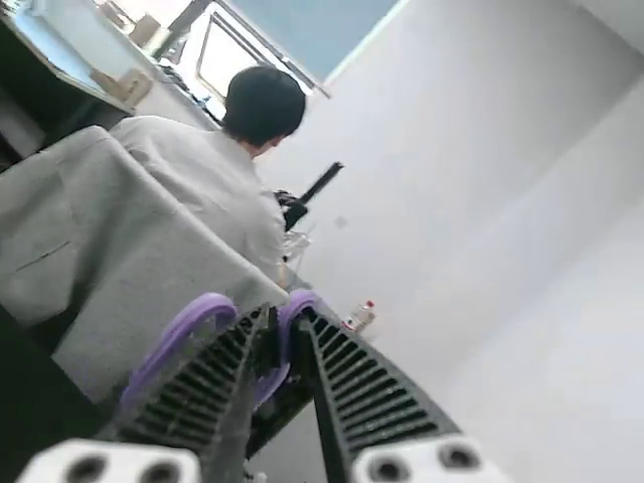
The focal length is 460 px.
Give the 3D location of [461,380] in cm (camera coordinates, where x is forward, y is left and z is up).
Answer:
(148.7, -47.5, -46.8)

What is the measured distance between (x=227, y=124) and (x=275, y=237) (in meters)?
0.294

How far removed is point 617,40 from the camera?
1.901m

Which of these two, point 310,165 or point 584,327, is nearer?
point 584,327

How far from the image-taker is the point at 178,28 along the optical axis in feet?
7.719

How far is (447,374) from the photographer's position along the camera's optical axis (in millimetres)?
1575

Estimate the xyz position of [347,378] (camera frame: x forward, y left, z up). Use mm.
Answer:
(99, -7, -31)

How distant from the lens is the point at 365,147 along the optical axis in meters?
2.096

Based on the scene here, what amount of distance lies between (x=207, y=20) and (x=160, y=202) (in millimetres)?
1926

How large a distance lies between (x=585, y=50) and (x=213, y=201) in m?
1.829

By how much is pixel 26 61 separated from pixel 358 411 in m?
2.401

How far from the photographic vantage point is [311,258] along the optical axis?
2137mm

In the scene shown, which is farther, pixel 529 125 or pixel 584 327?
pixel 529 125

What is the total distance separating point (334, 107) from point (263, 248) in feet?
4.450

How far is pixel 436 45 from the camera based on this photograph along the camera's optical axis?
6.716ft

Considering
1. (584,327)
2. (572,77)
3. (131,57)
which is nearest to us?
(584,327)

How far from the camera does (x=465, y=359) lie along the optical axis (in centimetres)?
156.5

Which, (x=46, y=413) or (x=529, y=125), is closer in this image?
(x=46, y=413)

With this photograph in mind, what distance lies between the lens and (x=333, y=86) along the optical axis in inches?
83.80

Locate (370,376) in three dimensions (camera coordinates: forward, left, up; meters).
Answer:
(0.099, -0.012, -0.030)

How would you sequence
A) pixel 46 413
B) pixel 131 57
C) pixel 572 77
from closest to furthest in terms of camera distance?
1. pixel 46 413
2. pixel 572 77
3. pixel 131 57

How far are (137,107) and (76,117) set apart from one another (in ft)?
0.925

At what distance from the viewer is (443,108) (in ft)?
6.657
